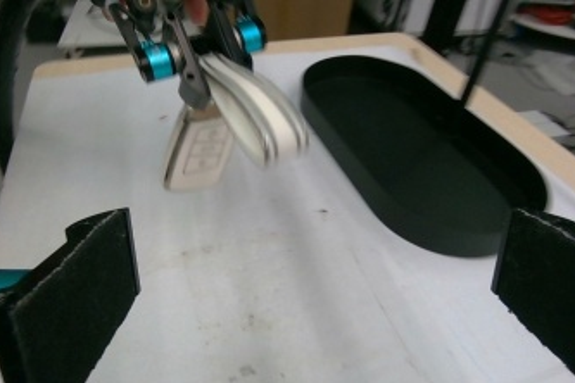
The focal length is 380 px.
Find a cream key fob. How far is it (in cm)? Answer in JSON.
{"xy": [199, 150], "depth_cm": 21.4}
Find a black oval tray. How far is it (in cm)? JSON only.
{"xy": [441, 176], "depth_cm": 35.6}
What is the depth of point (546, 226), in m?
0.078
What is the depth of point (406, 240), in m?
0.299
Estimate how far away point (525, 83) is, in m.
2.028
